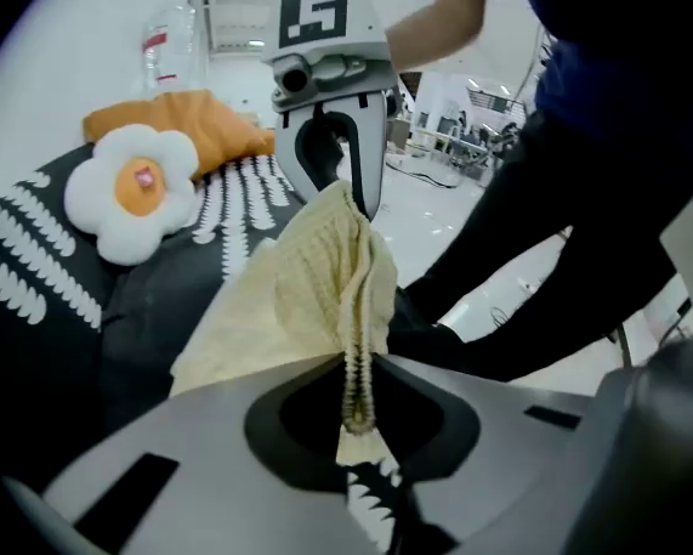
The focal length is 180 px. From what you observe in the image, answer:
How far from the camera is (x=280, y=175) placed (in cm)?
61.0

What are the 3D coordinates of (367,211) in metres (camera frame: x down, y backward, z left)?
(-0.048, -0.129, -0.015)

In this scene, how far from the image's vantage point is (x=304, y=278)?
0.13 m

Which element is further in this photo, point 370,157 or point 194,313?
point 194,313

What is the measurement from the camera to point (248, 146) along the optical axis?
53.9 centimetres

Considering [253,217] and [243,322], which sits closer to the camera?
[243,322]

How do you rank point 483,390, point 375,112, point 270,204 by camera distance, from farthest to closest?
1. point 270,204
2. point 375,112
3. point 483,390

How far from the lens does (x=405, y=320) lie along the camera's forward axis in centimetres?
28.3

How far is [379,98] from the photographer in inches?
3.80

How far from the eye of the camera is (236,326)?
0.21 meters

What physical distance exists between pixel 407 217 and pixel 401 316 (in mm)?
1337

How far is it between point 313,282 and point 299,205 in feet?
1.42

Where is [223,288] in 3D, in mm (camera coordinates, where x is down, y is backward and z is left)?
(19, -257, 190)

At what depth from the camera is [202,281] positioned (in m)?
0.27

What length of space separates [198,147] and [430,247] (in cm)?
134.9

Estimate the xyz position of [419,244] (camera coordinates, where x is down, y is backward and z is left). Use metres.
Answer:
(-0.229, -1.224, -0.514)

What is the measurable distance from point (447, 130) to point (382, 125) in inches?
198.99

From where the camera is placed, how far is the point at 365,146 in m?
0.11

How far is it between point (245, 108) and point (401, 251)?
19.566 feet

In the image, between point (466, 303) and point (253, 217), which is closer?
point (253, 217)

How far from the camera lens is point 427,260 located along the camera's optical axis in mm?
1129

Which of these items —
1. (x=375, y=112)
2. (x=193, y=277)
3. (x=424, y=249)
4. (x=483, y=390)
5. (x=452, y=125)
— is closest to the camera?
(x=483, y=390)

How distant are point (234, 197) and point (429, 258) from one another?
43.91 inches
